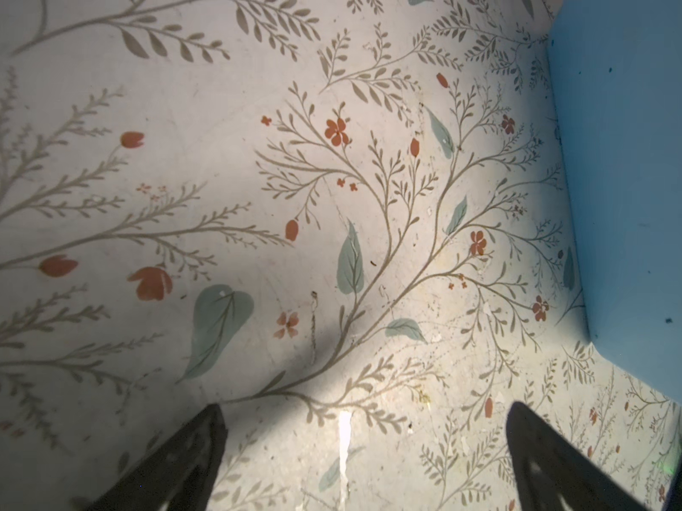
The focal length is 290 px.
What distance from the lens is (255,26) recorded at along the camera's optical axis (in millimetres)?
127

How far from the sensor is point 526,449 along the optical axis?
0.078 metres

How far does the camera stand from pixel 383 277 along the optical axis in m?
0.144

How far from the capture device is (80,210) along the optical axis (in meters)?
0.100

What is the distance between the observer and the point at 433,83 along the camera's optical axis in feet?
0.554

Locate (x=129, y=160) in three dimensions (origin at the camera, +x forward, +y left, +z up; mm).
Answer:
(106, 72, 31)

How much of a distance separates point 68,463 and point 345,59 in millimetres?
180

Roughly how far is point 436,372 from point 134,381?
133 millimetres

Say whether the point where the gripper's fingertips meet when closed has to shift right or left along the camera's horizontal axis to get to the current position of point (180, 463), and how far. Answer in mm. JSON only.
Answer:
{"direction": "left", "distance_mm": 48}

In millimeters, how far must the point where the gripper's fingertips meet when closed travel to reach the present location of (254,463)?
51

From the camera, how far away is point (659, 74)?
0.135 metres

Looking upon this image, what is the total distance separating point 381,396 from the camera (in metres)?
0.138

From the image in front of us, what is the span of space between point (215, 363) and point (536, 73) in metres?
0.288

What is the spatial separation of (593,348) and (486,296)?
0.135m

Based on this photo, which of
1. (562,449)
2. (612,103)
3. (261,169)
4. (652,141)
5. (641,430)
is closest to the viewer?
(562,449)

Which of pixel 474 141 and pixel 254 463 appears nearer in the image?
pixel 254 463

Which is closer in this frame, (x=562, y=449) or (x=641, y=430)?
(x=562, y=449)

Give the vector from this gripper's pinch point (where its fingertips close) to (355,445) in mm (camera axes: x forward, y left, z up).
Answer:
(38, 0, -31)

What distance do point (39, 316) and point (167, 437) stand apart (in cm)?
5.2

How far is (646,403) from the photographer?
254 mm

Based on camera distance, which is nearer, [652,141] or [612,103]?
[652,141]

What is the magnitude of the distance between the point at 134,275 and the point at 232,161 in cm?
5.2

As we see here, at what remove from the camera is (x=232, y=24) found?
123 millimetres

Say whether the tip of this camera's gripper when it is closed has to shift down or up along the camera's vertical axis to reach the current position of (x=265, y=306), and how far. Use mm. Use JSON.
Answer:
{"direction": "up", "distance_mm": 31}

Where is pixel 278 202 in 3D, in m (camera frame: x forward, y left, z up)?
(0.125, 0.026, 0.021)

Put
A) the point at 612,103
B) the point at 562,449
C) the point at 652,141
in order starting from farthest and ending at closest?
the point at 612,103, the point at 652,141, the point at 562,449

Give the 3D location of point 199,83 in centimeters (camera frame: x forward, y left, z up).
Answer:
(11.7, 5.4, 6.3)
